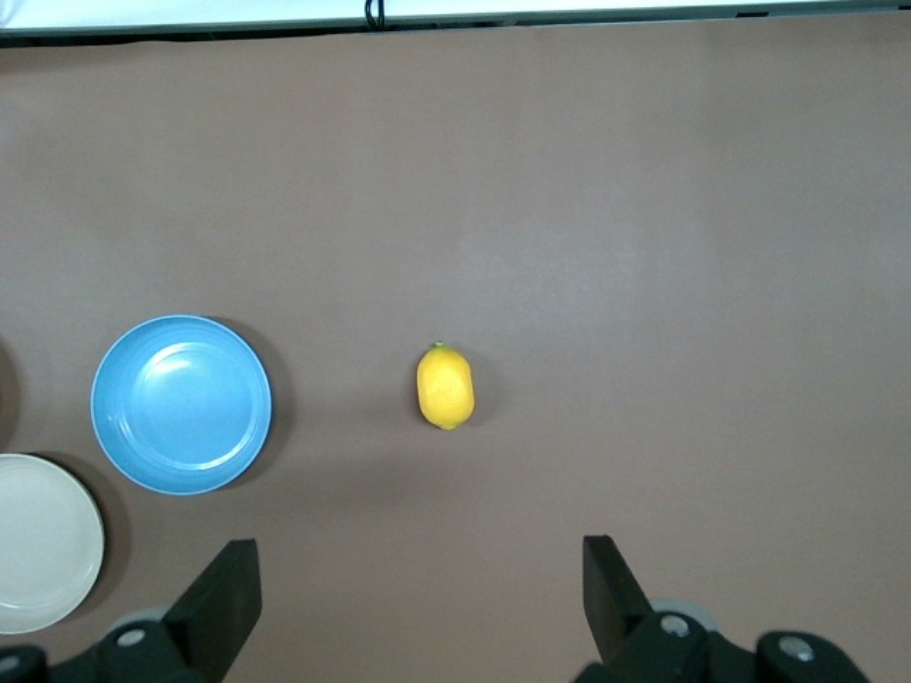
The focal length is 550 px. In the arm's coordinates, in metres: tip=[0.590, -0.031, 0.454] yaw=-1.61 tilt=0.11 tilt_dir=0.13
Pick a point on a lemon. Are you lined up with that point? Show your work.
Lemon: pixel (444, 386)
Spot straight below the gripper: (452, 399)
Gap right in the picture: about -0.008 m
Gap up in the picture: about 0.014 m
Picture right, in the arm's axes = (cos(yaw), sin(yaw)) = (cos(-1.61), sin(-1.61)) = (-0.039, -0.999)
Picture up, in the arm's axes = (-sin(yaw), cos(yaw)) = (0.999, -0.039)
Move = gap right * picture right + gap up * picture up = -0.008 * (-0.039, -0.999) + 0.014 * (0.999, -0.039) = (0.014, 0.007) m
New position = tip + move = (0.590, -0.031) + (0.014, 0.007) = (0.604, -0.024) m
Length of the move = sqrt(0.014^2 + 0.007^2) = 0.016 m
Lined up (within 0.02 m)? 0.016 < 0.02, so yes
